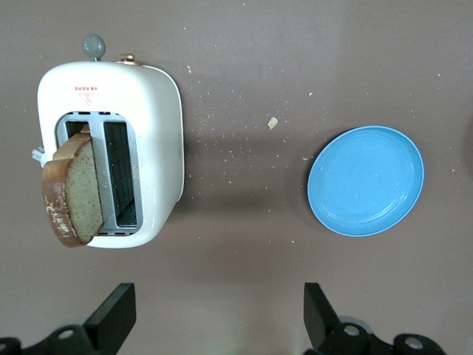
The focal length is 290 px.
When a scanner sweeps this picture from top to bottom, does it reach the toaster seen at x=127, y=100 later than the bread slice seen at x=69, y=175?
No
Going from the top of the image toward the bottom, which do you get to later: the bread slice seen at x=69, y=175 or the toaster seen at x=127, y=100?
The bread slice
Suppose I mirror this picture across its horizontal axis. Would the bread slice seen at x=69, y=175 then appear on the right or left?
Left
